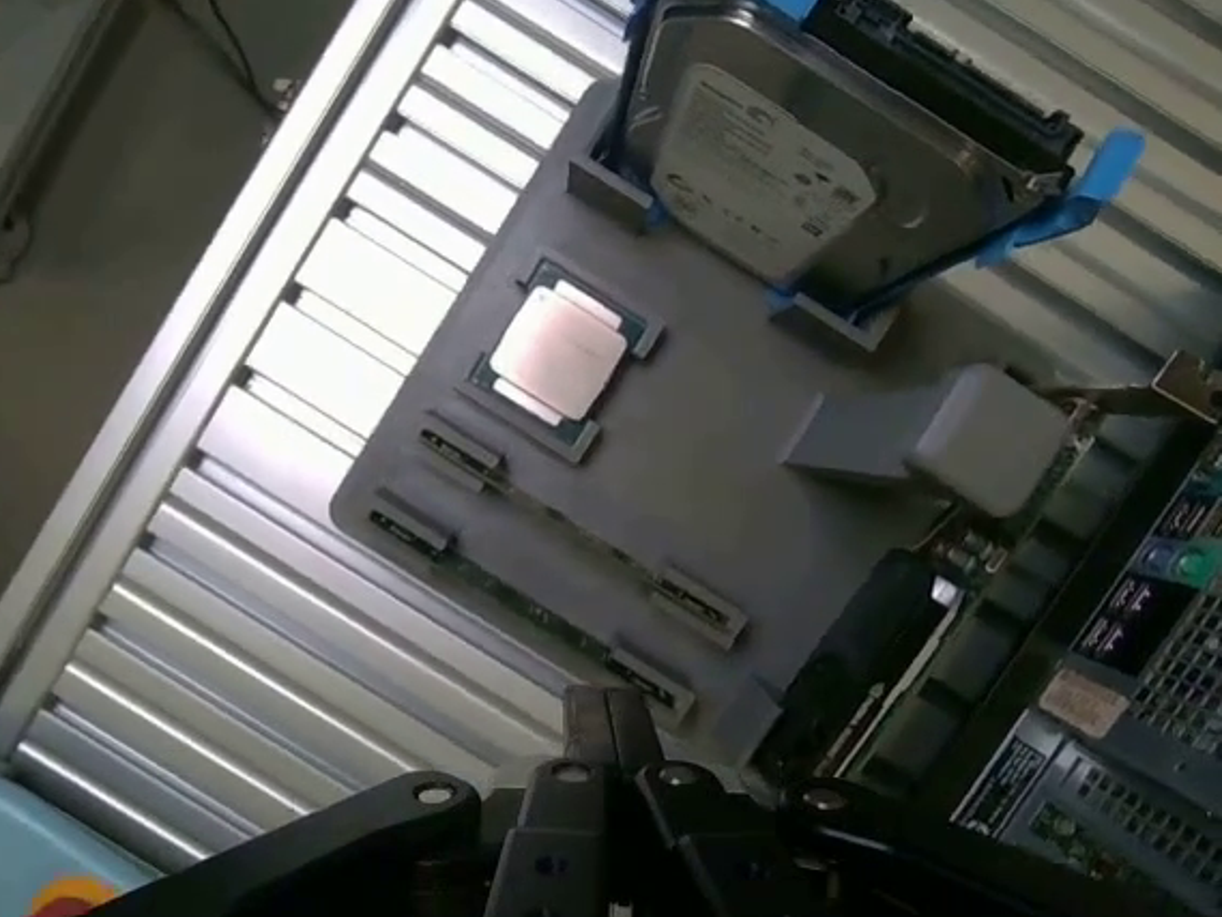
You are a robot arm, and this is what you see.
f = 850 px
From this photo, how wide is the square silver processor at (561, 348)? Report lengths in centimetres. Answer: Approximately 4.2 centimetres.
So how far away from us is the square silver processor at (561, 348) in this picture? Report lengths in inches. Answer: Approximately 12.5 inches.
